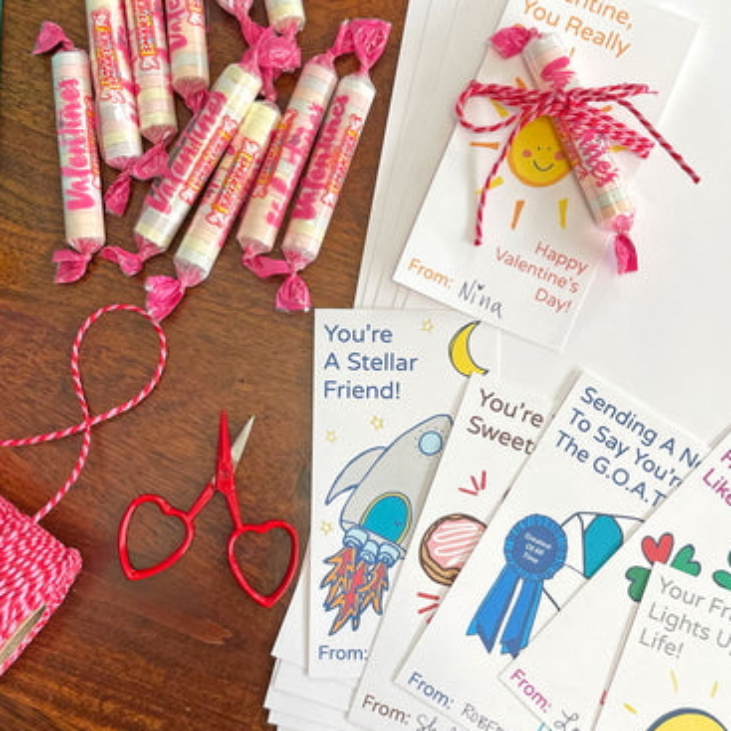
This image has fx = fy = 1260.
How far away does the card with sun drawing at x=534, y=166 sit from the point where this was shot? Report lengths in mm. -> 293 millimeters.
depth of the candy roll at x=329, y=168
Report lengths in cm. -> 28.9 centimeters.
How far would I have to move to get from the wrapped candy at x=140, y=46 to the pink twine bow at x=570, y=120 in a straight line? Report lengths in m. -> 0.100 meters.
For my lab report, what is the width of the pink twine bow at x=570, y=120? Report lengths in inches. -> 1.8 inches.
